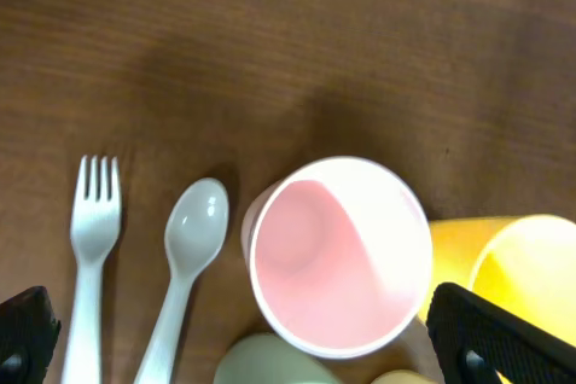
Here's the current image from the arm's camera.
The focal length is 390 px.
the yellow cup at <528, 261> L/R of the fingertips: right
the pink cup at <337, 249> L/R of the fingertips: right
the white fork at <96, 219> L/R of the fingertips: left
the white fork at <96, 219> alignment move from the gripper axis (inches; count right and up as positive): -3.3, -1.9
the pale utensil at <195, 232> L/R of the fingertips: left
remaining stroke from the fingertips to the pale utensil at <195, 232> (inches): 4.5
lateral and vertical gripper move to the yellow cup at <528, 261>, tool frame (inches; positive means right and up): 5.7, -2.4
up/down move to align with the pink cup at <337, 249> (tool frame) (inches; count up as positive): -2.5
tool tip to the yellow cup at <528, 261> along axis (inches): 3.5
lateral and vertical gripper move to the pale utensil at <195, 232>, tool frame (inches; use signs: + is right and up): -1.2, -2.4
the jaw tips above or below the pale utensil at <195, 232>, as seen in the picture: below
